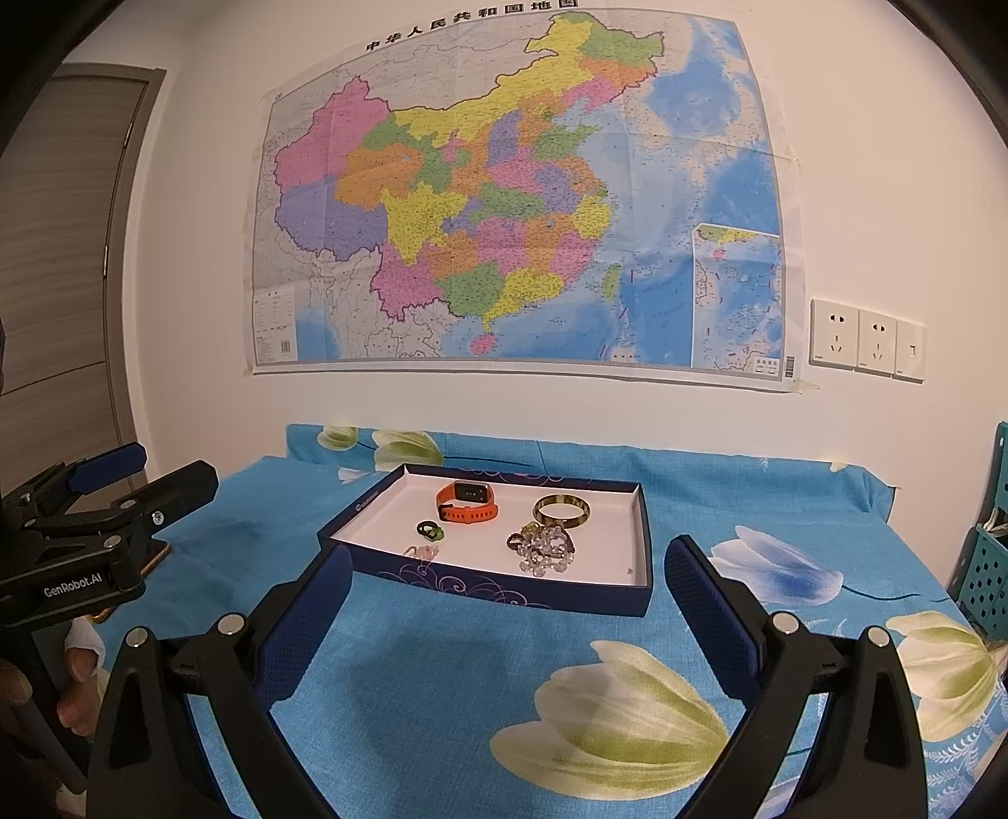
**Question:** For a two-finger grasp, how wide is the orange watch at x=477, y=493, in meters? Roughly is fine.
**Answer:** Best guess: 0.07 meters.

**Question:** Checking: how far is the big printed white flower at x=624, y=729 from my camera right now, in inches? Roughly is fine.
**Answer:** The depth is 7 inches.

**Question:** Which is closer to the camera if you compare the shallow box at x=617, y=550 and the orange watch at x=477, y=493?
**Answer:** The shallow box is nearer the lens.

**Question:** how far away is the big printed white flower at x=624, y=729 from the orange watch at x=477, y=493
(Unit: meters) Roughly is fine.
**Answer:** About 0.31 meters apart.

